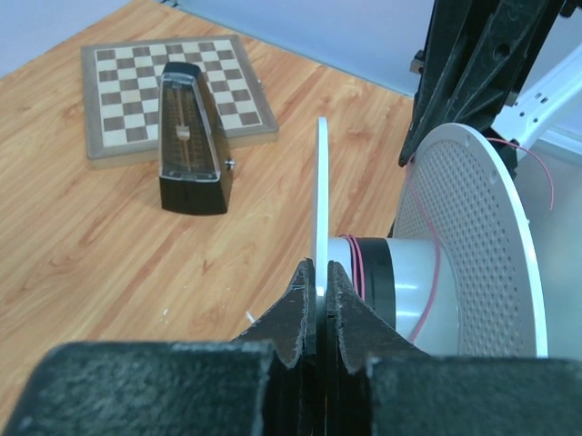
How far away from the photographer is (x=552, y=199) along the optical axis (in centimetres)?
63.2

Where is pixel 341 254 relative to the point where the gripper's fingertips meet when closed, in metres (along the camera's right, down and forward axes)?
(0.011, -0.003, 0.023)

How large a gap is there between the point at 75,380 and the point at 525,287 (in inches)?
4.74

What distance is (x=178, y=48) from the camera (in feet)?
2.486

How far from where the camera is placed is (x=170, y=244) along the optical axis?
541 millimetres

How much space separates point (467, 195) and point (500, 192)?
0.028m

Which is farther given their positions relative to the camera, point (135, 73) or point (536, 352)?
point (135, 73)

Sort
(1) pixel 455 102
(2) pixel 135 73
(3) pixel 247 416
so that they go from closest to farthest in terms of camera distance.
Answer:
1. (3) pixel 247 416
2. (1) pixel 455 102
3. (2) pixel 135 73

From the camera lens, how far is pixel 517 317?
0.117m

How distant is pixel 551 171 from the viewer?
675 mm

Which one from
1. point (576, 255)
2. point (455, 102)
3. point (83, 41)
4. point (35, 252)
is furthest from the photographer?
point (83, 41)

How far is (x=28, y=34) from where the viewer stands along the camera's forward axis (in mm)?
723

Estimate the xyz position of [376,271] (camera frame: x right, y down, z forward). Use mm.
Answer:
(38, 23, 169)

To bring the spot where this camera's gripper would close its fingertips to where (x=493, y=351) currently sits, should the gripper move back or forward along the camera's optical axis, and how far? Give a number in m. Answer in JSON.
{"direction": "back", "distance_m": 0.019}

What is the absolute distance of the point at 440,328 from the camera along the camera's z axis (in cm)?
16.1

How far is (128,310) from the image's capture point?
0.486 meters

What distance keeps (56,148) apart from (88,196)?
11.4cm

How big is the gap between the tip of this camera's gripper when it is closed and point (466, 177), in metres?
0.073

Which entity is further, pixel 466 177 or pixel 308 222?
pixel 308 222

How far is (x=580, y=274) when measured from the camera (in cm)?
55.2

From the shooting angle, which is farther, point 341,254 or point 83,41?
point 83,41

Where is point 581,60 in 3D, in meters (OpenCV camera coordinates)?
(0.357, -0.194, 0.450)

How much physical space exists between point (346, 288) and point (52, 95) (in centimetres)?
74.8

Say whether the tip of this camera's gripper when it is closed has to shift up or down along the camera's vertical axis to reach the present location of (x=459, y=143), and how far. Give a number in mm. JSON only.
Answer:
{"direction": "up", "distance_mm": 52}

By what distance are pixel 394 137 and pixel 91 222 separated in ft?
1.645

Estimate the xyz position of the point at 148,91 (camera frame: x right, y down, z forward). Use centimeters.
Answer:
(-23.6, -21.2, 68.0)

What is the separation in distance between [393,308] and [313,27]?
831 millimetres
